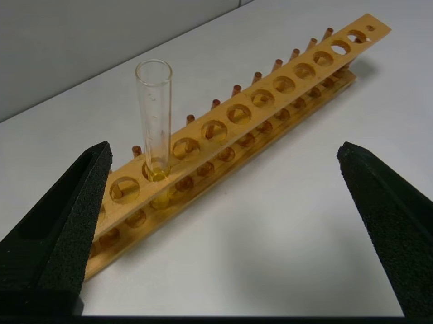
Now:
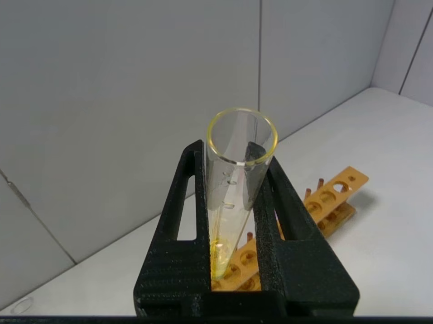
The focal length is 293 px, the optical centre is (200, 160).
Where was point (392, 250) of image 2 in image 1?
[390, 124]
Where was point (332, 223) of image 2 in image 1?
[329, 90]
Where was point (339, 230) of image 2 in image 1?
[334, 100]
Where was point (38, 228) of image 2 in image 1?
out of view
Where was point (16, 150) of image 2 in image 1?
out of view
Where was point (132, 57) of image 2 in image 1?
out of view
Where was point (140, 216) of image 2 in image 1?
[77, 66]
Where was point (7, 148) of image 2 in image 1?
out of view
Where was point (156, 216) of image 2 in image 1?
[101, 71]
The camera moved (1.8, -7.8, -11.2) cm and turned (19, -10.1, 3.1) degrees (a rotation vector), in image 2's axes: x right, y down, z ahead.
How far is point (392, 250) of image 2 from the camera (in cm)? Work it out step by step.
In image 1: (390, 124)
Lens distortion: small
With the camera's turn undone = (390, 124) rotated by (-19, 10.1, -3.1) degrees = (476, 211)
Shift in x = 476 - 392 = 84 px
Pixels from centre = 476 - 200 = 276 px
Depth = (focal length * move right - pixels from centre * move ahead) / shift = (293 * 1.8 - 276 * (-11.2)) / 84 = (527.4 - (-3091.2)) / 84 = 3618.6 / 84 = 43.1 cm
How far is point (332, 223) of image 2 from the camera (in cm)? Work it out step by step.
In image 1: (329, 90)
Lens distortion: small
With the camera's turn undone = (329, 90) rotated by (-19, 10.1, -3.1) degrees = (390, 178)
Shift in x = 390 - 332 = 58 px
Pixels from centre = 390 - 200 = 190 px
Depth = (focal length * move right - pixels from centre * move ahead) / shift = (293 * 1.8 - 190 * (-11.2)) / 58 = (527.4 - (-2128)) / 58 = 2655.4 / 58 = 45.8 cm
